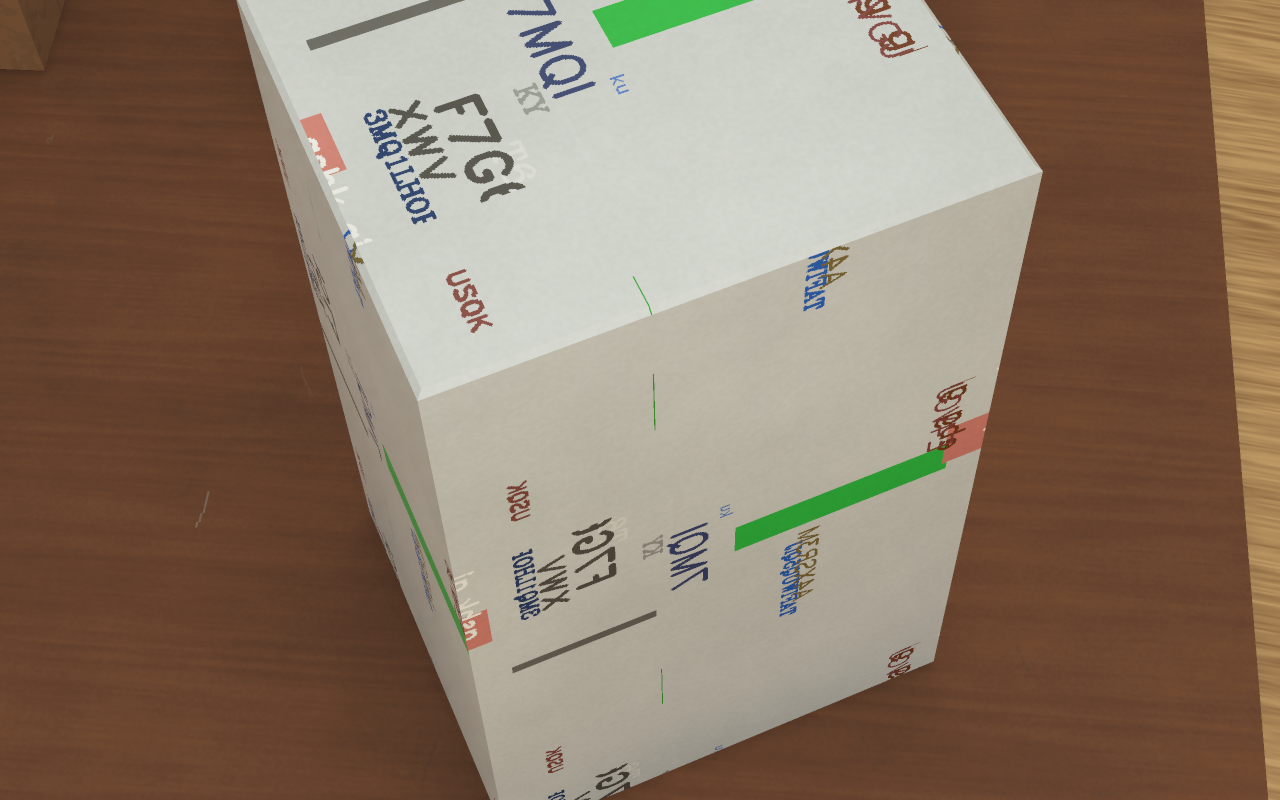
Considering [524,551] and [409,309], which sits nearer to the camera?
[409,309]

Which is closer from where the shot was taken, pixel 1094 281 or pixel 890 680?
pixel 890 680

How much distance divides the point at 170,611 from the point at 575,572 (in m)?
0.114

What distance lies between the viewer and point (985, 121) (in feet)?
0.807

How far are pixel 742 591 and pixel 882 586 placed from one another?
0.096 ft

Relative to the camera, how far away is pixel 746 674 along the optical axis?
32.4 centimetres

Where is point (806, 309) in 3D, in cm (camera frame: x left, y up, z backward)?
(-2.0, 1.1, -24.5)

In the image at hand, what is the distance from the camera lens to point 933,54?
0.826 ft

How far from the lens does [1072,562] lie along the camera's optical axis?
36.3cm

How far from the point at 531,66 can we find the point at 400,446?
0.051m

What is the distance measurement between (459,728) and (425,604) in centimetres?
3.5

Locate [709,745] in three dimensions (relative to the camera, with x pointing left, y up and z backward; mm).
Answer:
(-11, -56, -341)

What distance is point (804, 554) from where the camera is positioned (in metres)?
0.298

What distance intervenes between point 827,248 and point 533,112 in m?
0.039

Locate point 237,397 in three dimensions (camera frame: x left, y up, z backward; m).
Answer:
(0.074, 0.000, -0.385)

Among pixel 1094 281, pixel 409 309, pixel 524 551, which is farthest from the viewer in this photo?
pixel 1094 281

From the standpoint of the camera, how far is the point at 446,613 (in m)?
0.291

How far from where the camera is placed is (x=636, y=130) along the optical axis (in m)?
0.246

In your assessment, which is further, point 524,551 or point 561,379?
point 524,551

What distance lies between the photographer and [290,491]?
0.374 meters

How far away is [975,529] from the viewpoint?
14.44 inches

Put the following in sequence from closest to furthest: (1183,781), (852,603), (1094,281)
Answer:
(852,603) < (1183,781) < (1094,281)

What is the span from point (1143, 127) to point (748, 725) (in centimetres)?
15.4
